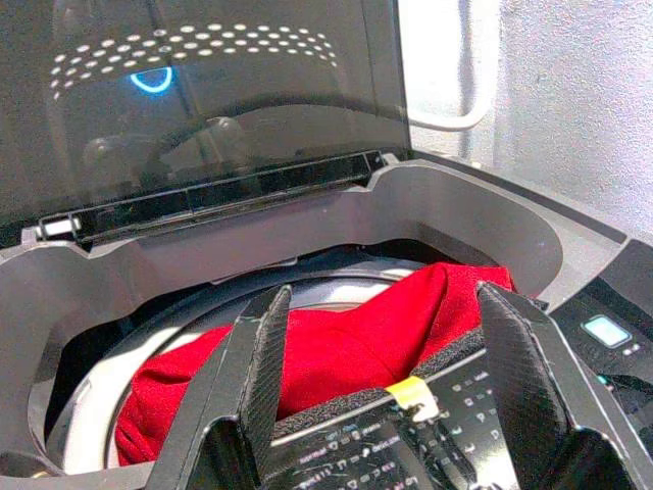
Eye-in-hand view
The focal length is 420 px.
Identify whichever of the drum at (93, 392) and the spot at pixel (541, 377) lies farther from the camera. Tell me briefly.
The drum at (93, 392) is further.
I want to know how far the spot at pixel (606, 130) is from the camera. Use centimeters. Tell me briefly.
Roughly 61.2 centimeters.
Looking from the camera, how much further away is the spot at pixel (320, 364) than the spot at pixel (187, 400) in centimeters? Tell me briefly.
Roughly 22.5 centimeters.
80 centimeters — is the spot at pixel (142, 55) closer than that to the camera? Return a boolean.
True
Check: the spot at pixel (142, 47) nearer than 15 centimeters to camera? Return a boolean.
False
How far into the scene is the spot at pixel (177, 380), counting from the camera in centimeters? Tell me briefly.
Approximately 29.6 centimeters.
